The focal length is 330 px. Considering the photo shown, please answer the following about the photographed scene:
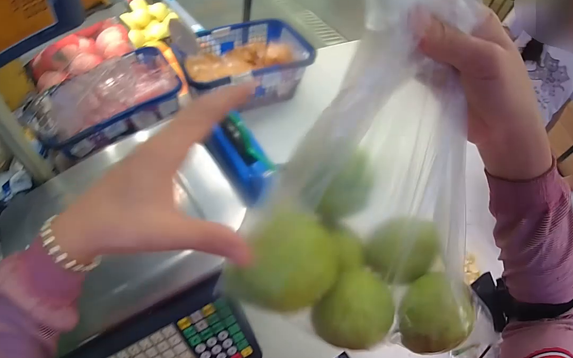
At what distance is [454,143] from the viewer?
209mm

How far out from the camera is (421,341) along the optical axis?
0.235 meters

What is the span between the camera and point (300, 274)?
222mm

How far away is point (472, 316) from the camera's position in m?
0.234

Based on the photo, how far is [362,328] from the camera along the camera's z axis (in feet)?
0.749

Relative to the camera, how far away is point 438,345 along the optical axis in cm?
22.9

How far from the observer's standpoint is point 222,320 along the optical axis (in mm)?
397

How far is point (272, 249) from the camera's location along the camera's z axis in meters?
0.226

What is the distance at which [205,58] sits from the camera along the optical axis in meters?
0.696
